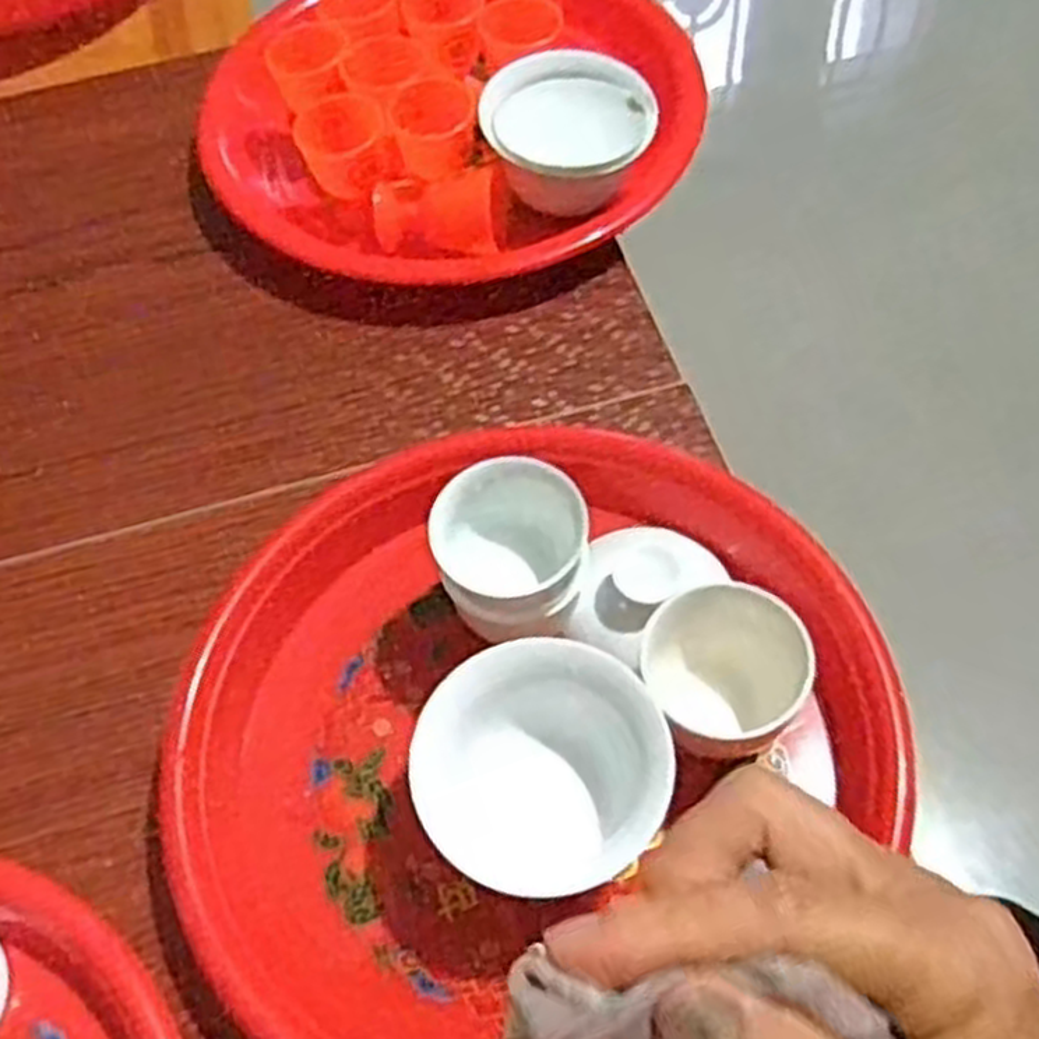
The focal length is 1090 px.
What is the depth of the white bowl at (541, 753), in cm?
37.4
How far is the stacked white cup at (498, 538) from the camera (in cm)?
41.2
